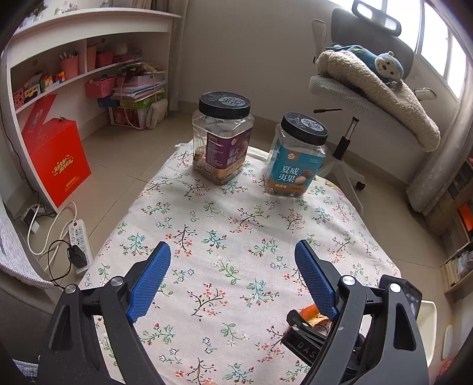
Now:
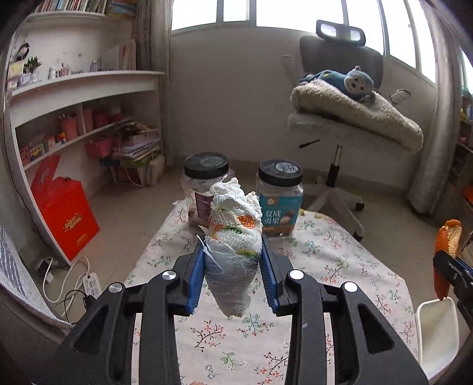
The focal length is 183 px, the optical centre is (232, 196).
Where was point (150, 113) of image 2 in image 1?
[159, 55]
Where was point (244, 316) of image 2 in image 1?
[248, 282]
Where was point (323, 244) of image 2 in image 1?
[332, 214]
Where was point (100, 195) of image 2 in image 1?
[95, 137]
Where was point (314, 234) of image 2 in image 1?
[324, 201]
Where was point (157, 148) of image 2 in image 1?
[162, 91]
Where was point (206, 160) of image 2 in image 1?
[225, 99]
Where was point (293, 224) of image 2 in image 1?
[306, 187]
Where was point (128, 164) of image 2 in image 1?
[128, 105]
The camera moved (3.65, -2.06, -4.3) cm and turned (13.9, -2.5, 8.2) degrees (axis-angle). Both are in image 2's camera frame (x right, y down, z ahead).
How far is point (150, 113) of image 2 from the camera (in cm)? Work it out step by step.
In image 1: (159, 55)
Lens distortion: too large to triangulate
Estimated depth ≈ 110.5 cm
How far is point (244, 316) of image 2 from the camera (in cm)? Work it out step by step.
In image 1: (248, 282)
Lens distortion: too large to triangulate
Estimated depth ≈ 25.2 cm
